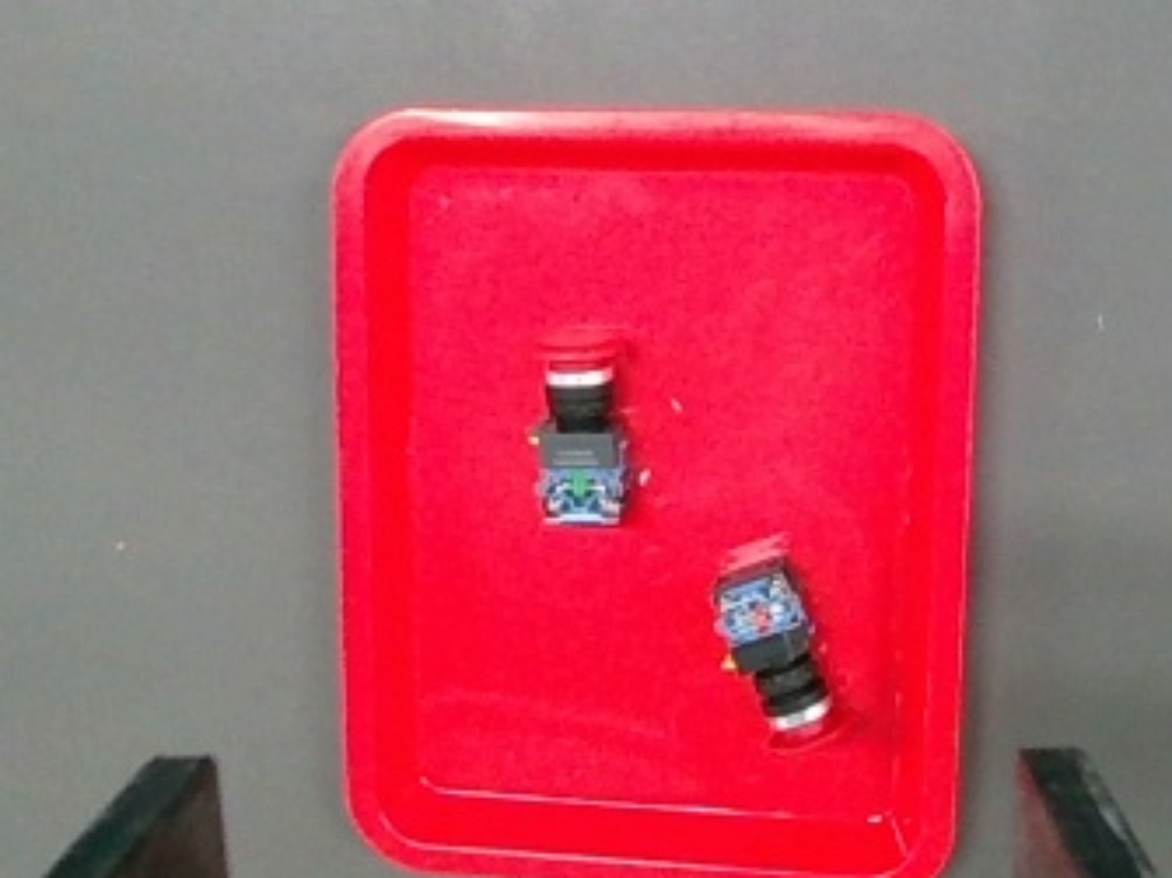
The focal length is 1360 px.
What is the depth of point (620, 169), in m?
0.574
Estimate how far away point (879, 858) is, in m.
0.587
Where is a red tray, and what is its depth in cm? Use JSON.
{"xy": [547, 725], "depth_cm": 61.1}
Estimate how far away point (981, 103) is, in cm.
55.6
